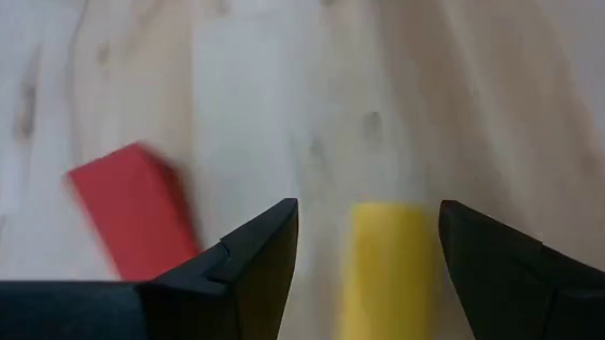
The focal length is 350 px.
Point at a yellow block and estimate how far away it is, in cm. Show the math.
Location: (388, 269)
Opposite edges: (344, 272), (434, 276)
Apparent size = √((434 - 344)² + (276 - 272)²) = 90 px
True size ≈ 3.0 cm
Distance from the camera = focal length · true size / apparent size = 350 · 3.0 / 90 = 11.7 cm
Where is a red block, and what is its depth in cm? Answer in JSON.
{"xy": [131, 210], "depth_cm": 13.0}
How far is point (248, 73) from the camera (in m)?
0.169
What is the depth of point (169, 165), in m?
0.151
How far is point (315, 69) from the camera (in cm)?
16.9
